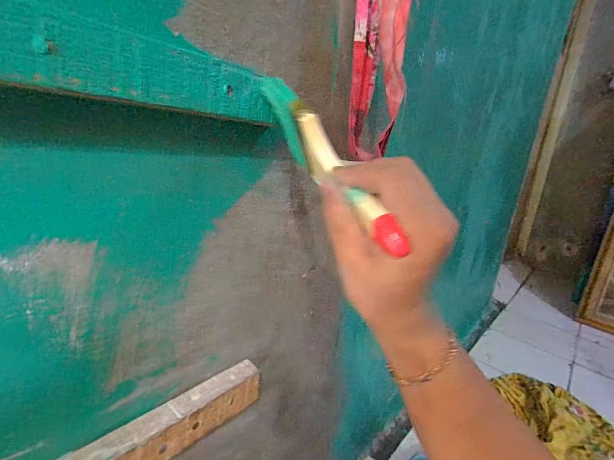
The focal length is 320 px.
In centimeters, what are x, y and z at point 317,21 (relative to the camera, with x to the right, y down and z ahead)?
(1.1, -22.4, 34.8)

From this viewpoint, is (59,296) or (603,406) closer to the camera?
(59,296)

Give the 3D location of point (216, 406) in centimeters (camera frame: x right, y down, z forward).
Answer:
(-9.3, 18.2, 33.4)

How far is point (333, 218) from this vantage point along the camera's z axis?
0.704 ft

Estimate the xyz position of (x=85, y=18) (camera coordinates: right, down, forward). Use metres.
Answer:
(-0.127, -0.121, 0.186)

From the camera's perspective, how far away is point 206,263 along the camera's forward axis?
31.6cm

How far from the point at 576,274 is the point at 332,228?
90.95 inches

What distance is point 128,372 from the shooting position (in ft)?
0.928

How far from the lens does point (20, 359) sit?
22.3 cm

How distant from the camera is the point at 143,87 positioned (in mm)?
210

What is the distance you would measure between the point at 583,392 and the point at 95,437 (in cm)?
163.2

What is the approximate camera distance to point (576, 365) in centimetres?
129.7

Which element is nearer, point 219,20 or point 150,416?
point 219,20

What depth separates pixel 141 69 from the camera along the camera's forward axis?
8.19 inches

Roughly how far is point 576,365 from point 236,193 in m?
1.617

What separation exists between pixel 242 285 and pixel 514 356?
1571mm

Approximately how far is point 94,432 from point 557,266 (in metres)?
2.566

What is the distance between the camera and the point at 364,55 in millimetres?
389

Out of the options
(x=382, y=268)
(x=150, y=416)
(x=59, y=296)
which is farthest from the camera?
(x=150, y=416)

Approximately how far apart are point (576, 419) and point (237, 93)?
3.944 ft

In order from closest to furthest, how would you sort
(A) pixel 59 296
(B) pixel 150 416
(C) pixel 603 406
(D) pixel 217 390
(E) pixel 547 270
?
(A) pixel 59 296 < (B) pixel 150 416 < (D) pixel 217 390 < (C) pixel 603 406 < (E) pixel 547 270

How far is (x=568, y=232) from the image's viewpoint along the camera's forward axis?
2.054 meters

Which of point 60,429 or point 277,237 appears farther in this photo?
point 277,237
